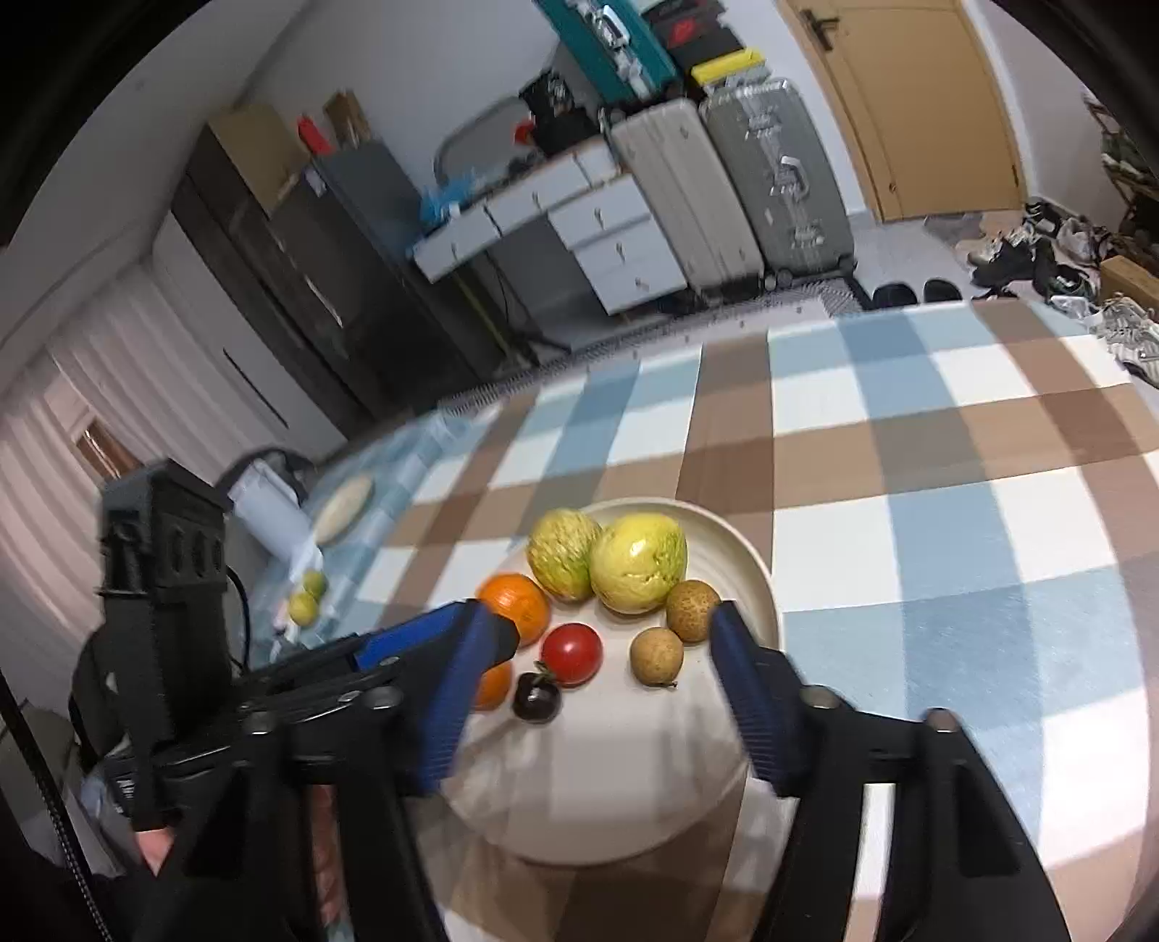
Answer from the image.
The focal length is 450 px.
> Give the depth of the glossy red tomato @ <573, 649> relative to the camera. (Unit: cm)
21.9 centimetres from the camera.
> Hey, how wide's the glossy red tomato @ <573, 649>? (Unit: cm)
Around 3.1 centimetres across.
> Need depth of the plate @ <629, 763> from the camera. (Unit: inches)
About 7.3 inches.
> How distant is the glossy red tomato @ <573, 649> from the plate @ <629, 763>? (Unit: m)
Approximately 0.066 metres.
